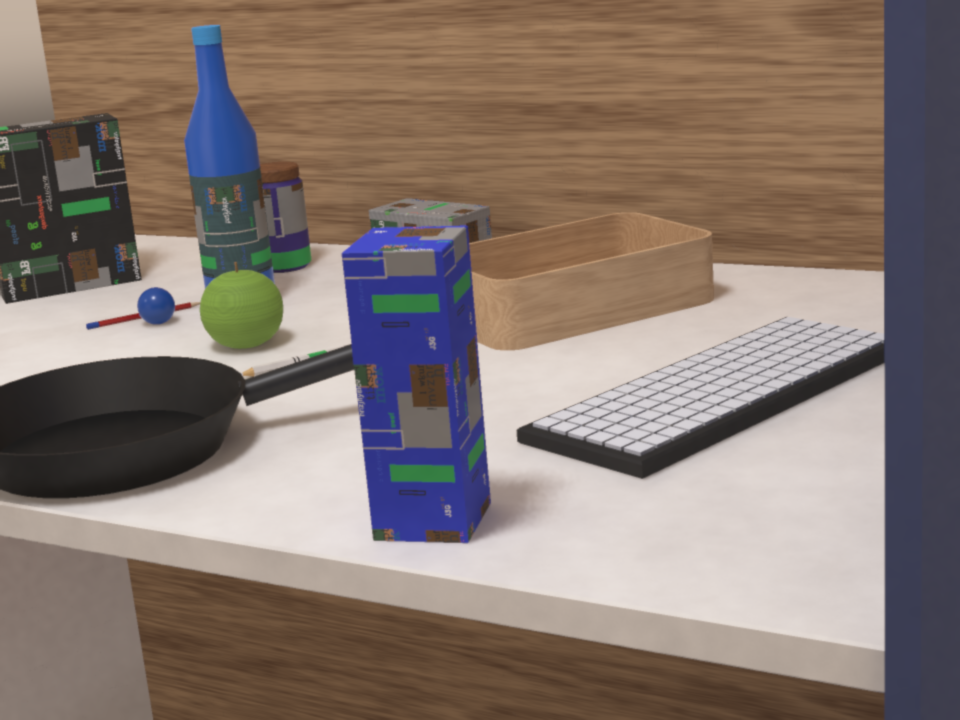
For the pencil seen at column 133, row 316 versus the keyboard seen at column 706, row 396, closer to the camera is the keyboard.
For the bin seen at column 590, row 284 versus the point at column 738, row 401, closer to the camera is the point at column 738, row 401.
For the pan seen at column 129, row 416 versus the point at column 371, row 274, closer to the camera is the point at column 371, row 274.
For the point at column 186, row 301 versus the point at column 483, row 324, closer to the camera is the point at column 483, row 324.
